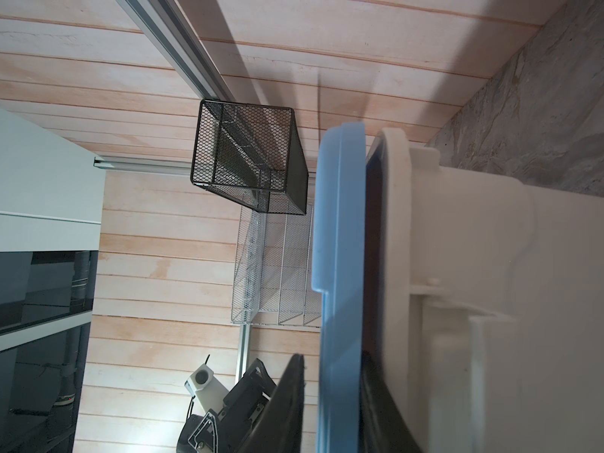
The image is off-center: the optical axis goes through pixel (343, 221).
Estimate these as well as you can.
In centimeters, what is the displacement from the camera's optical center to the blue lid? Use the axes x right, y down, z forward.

(0.3, 0.9, 7.9)

